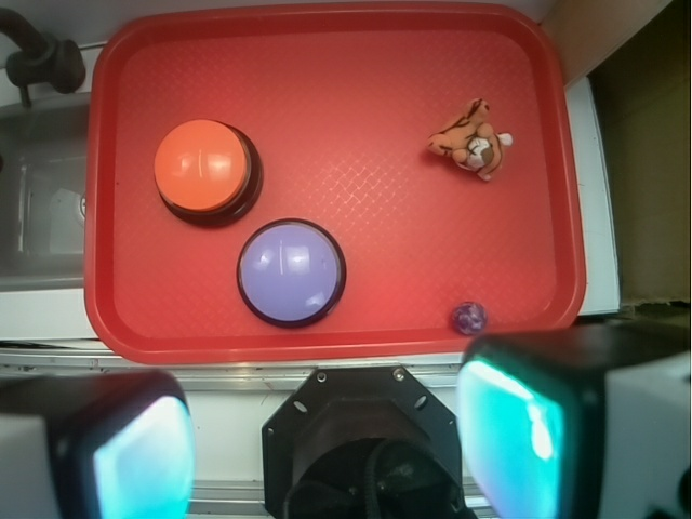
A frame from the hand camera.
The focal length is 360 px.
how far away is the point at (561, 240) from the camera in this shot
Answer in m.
0.304 meters
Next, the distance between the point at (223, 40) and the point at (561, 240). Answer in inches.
14.0 inches
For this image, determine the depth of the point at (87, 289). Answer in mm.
292 millimeters
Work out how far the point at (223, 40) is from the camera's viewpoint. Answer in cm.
32.0 centimeters
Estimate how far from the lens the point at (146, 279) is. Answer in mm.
304 millimeters
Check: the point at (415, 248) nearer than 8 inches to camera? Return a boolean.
false
